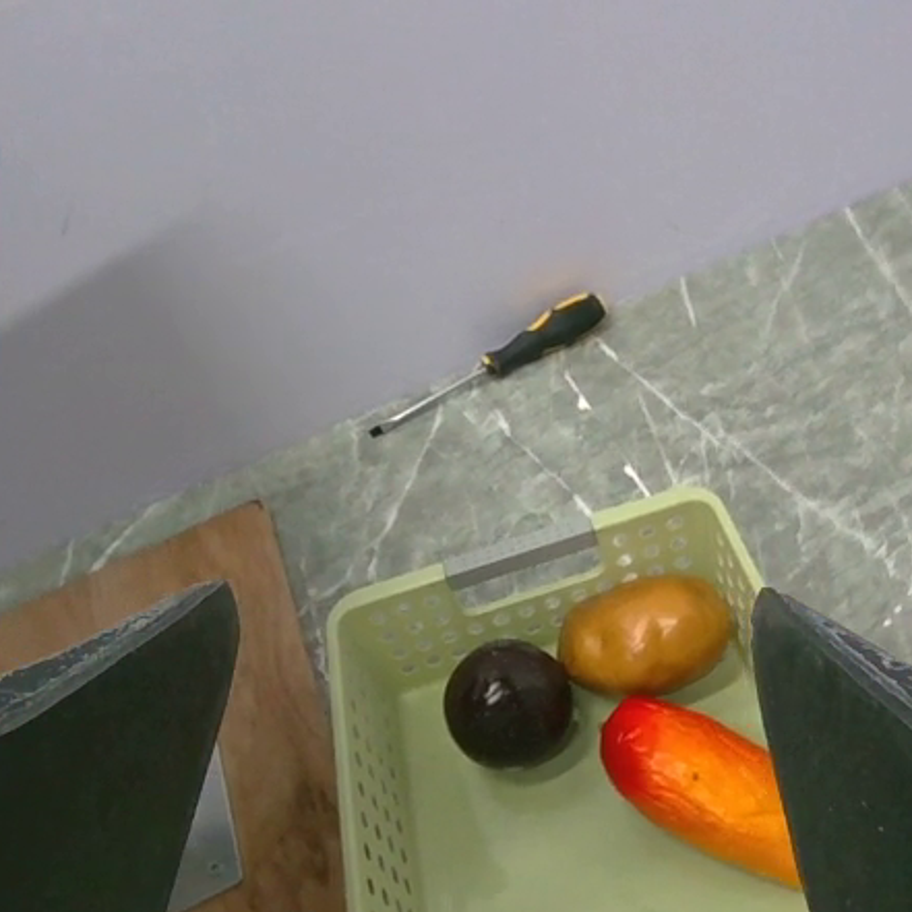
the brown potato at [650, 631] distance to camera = 440 millimetres
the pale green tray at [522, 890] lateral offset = Right: 2 millimetres
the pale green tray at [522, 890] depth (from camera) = 425 millimetres
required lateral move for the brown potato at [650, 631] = Right
